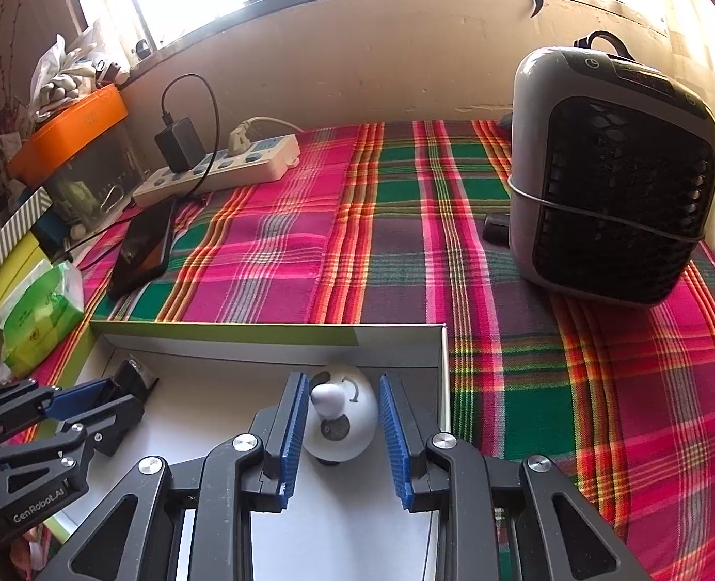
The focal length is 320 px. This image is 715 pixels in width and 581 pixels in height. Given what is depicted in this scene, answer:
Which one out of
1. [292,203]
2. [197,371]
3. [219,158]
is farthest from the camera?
[219,158]

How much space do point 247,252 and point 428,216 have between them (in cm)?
14.2

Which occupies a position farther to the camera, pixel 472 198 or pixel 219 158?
pixel 219 158

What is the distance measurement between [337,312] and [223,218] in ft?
0.564

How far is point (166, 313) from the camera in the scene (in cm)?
21.0

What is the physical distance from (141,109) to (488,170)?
0.574 metres

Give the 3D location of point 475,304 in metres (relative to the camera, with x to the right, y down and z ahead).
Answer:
(0.066, 0.007, 0.169)

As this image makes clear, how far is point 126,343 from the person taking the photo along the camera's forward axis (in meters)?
0.185

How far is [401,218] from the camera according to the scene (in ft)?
0.761

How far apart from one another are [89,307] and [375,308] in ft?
0.971

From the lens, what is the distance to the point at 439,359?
13.5cm

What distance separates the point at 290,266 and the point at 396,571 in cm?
19.3

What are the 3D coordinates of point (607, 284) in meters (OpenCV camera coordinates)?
(0.134, -0.005, 0.131)

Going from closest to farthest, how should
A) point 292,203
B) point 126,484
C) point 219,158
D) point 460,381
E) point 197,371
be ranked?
point 126,484, point 460,381, point 197,371, point 292,203, point 219,158

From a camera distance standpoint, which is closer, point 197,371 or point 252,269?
point 197,371

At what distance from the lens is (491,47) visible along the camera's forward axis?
0.295 m

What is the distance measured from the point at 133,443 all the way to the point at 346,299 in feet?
0.531

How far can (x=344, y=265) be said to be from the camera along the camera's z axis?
208mm

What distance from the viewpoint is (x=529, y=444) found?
0.114 metres

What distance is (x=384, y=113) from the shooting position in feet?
1.318

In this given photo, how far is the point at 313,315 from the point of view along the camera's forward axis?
7.26 inches

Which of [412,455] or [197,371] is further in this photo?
[197,371]

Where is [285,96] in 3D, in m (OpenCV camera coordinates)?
(-0.102, -0.290, 0.399)
